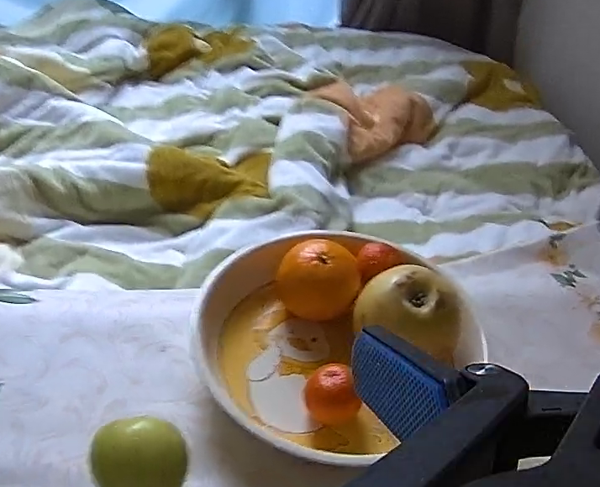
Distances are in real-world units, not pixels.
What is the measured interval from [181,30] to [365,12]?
50.2cm

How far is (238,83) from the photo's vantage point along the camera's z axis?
108.9 centimetres

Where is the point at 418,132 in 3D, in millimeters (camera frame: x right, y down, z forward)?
(202, -181, 1031)

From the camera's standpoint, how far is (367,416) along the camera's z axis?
1.250ft

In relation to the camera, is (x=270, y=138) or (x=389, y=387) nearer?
(x=389, y=387)

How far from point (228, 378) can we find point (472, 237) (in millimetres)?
488

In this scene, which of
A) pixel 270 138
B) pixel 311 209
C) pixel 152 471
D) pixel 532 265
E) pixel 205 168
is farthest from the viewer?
pixel 270 138

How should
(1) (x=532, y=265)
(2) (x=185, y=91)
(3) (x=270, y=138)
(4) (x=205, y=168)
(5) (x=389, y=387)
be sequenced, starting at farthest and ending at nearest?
(2) (x=185, y=91) → (3) (x=270, y=138) → (4) (x=205, y=168) → (1) (x=532, y=265) → (5) (x=389, y=387)

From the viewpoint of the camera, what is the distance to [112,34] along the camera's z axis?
1.143m

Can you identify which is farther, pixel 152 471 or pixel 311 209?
pixel 311 209

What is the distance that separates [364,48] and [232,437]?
1.084 metres

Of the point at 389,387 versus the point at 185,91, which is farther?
the point at 185,91

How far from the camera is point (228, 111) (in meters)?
1.026

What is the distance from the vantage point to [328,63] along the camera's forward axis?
1202mm

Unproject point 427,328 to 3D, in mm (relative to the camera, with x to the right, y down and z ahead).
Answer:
(80, 53, 382)

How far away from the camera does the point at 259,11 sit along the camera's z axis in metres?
1.554

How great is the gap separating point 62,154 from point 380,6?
0.938 metres

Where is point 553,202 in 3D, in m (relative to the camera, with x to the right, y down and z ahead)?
(0.403, -0.056, 0.932)

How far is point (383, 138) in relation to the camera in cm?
98.5

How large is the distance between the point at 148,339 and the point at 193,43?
0.904 m

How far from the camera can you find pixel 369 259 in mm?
443

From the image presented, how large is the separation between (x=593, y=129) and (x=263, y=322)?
1.054m

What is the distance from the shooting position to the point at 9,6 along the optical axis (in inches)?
53.56
